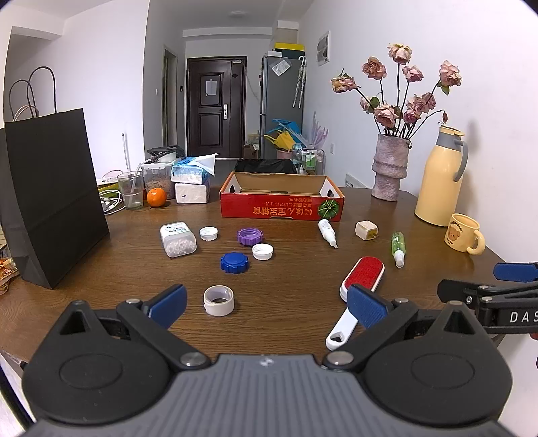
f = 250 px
Query: What width must the gripper clear to close on the blue cap at <232, 263> (mm)?
Result: 51
Query: What distance separates the blue cap at <232, 263> from the camera (mm)?
Result: 455
Query: What's the distance to the black paper bag at <53, 220> from the camera position (mm)?
Result: 362
Query: Which is nearer to the camera, would you say: the white cap at <398, 255> or the purple ridged lid at <249, 235>?
Result: white cap
